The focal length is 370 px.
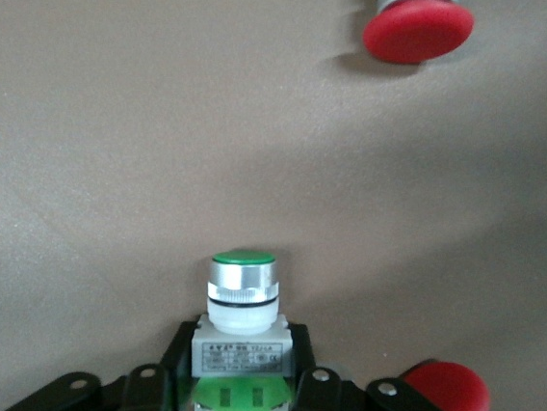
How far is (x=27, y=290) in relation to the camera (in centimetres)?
14.7

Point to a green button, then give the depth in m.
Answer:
[241,316], 0.132 m

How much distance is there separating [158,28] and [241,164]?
0.063 metres

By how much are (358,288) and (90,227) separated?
11.4 centimetres

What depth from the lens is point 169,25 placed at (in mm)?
149

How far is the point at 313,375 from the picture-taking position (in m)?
0.116

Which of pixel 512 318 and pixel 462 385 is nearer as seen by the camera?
pixel 462 385

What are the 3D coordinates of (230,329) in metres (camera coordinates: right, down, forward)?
(-0.016, 0.045, 0.134)

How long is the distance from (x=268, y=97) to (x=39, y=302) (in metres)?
0.125

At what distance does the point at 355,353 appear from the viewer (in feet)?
0.522

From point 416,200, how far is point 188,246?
98 millimetres

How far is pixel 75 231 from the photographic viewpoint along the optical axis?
148 millimetres

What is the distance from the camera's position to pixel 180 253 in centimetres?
15.2

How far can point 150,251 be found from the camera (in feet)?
0.496

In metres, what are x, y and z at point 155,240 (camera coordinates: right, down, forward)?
(-0.048, 0.014, 0.151)

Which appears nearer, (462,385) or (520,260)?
(462,385)

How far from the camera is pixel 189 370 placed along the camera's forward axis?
13.8cm
